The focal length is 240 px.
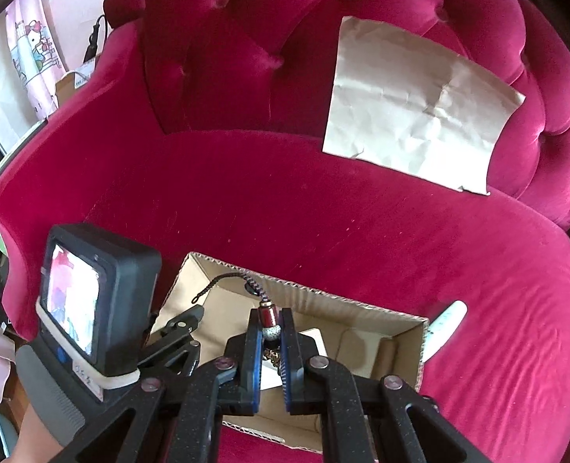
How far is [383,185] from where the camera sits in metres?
0.326

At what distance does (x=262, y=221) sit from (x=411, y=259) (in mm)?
190

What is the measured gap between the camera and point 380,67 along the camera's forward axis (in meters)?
0.278

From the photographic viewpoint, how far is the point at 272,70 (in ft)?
1.149

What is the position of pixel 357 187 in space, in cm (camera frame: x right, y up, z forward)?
(10.1, 6.2, 32.3)

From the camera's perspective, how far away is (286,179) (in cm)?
33.8

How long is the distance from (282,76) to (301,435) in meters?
0.481

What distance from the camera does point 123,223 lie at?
311mm

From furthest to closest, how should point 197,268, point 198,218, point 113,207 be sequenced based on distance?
point 113,207
point 198,218
point 197,268

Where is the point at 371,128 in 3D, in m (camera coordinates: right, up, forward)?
(0.140, 0.167, 0.346)

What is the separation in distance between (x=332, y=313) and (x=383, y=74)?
342 millimetres

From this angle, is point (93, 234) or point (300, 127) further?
point (300, 127)

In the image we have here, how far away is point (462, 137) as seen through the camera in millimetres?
306

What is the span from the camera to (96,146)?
332 millimetres

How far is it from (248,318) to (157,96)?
50.1 centimetres

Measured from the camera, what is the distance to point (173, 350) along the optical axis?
15.1 cm

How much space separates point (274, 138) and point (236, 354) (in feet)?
1.266

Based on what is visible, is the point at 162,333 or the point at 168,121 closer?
the point at 162,333

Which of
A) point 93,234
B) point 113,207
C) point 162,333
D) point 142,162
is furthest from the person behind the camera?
point 142,162

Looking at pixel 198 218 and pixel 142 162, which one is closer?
pixel 198 218

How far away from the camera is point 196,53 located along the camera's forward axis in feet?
1.123

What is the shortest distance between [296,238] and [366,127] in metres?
0.222

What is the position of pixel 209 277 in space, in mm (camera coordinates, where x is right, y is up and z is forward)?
(-76, -45, 231)
